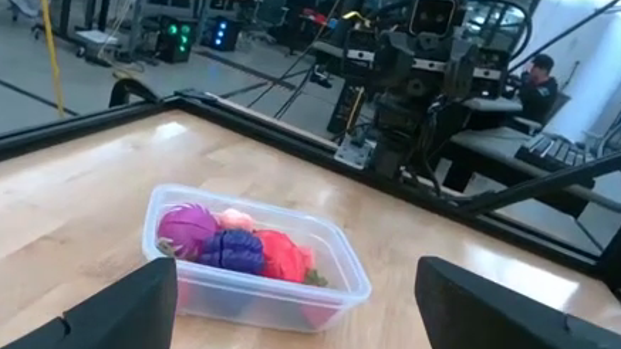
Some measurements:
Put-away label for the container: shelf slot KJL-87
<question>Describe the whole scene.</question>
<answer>A see-through plastic container holding purple, dark blue, red and pale pink items sits on a light wooden table with a black frame around its edge. Two dark gripper fingers reach in from the bottom of the view. Behind the table are black equipment, cables, and a person sitting at the right in a large workspace.</answer>
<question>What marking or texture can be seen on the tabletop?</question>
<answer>It has a light wood grain with a smooth, shiny finish.</answer>
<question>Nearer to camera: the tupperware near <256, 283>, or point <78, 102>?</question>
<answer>the tupperware near <256, 283></answer>
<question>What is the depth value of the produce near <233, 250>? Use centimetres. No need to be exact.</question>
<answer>33 cm</answer>
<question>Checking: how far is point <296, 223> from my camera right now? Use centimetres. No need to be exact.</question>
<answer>43 cm</answer>
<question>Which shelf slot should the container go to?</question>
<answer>Shelf slot KJL-87</answer>
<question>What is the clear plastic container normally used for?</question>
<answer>It is normally used for storing food or other small items.</answer>
